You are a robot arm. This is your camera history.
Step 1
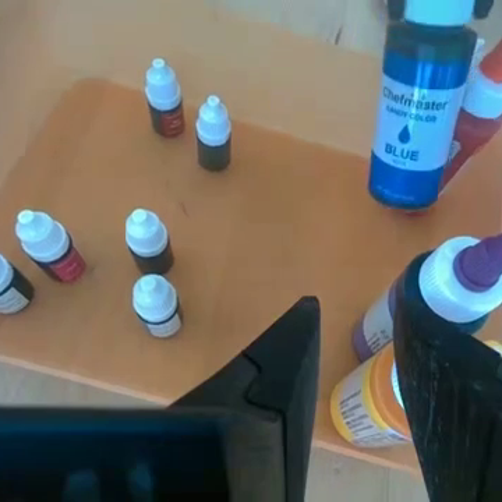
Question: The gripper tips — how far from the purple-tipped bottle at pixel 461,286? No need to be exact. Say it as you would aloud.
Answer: Five centimetres.

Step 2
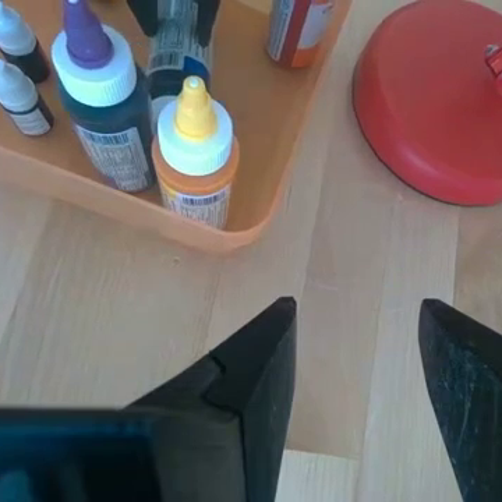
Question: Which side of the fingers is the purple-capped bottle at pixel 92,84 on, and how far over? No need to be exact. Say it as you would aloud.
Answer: Left: nine centimetres.

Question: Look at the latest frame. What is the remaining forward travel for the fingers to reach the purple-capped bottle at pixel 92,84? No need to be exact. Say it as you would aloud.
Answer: Eight centimetres.

